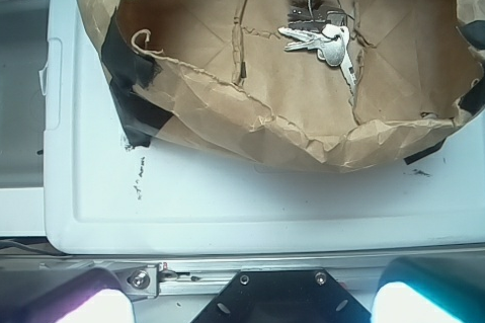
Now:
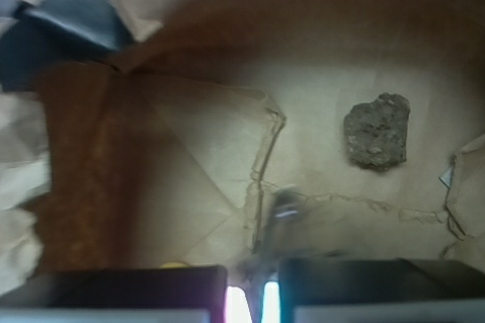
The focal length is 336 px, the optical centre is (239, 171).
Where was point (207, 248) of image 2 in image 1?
[210, 69]
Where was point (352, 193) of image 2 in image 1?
[298, 27]
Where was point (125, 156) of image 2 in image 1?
[146, 20]
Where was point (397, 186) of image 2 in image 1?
[323, 20]
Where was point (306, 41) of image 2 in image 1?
out of view
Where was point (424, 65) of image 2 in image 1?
out of view
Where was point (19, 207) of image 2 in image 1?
out of view
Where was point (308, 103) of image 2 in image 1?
out of view
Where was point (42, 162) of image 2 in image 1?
out of view
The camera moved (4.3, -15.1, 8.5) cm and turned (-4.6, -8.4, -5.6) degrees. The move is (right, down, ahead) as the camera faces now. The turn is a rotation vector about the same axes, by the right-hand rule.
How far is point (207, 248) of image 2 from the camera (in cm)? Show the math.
In image 1: (210, 69)
Lens distortion: small
With the camera's turn undone = (210, 69) rotated by (4.6, 8.4, 5.6) degrees = (271, 39)
Disparity in y = 39 − 248 = -209 px
Pixels from centre = 39 − 171 = -132 px
Depth = (focal length × move down − pixels from centre × move ahead) / disparity = (336 × (-15.1) − (-132) × 8.5) / (-209) = (-5073.6 − (-1122)) / (-209) = -3951.6 / (-209) = 18.9 cm
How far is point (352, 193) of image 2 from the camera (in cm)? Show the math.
In image 1: (298, 27)
Lens distortion: small
With the camera's turn undone = (298, 27) rotated by (4.6, 8.4, 5.6) degrees = (370, -3)
Disparity in y = -3 − 193 = -196 px
Pixels from centre = -3 − 171 = -174 px
Depth = (focal length × move down − pixels from centre × move ahead) / disparity = (336 × (-15.1) − (-174) × 8.5) / (-196) = (-5073.6 − (-1479)) / (-196) = -3594.6 / (-196) = 18.3 cm
